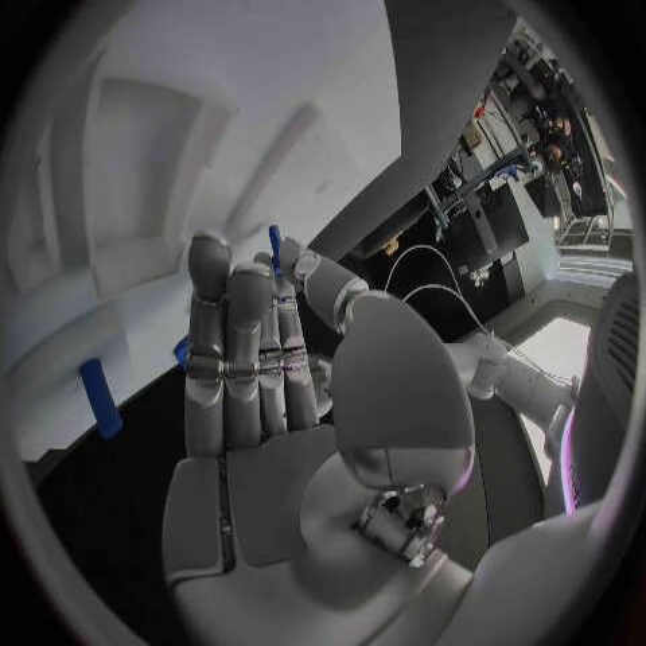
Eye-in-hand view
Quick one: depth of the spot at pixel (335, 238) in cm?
35.2
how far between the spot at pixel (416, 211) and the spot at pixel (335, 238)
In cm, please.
111.5
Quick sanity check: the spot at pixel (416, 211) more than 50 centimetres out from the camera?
Yes.
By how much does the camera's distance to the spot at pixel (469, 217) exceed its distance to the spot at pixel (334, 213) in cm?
52.0
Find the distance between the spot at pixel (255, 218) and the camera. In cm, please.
11.3
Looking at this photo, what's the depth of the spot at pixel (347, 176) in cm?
14.7
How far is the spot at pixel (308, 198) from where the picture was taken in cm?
13.9
